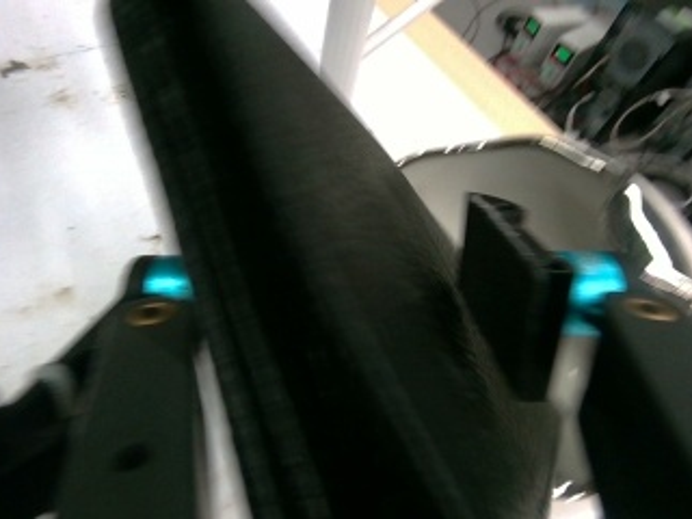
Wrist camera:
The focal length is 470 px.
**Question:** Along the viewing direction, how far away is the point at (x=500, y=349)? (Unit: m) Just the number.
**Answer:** 0.092

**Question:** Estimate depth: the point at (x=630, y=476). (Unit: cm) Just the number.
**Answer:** 6.2

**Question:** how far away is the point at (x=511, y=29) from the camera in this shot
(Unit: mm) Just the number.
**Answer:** 1716

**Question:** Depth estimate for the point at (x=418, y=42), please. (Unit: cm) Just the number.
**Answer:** 39.7

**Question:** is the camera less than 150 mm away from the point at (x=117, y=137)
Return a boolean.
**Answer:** False

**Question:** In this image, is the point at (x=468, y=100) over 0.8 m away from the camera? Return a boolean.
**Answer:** False

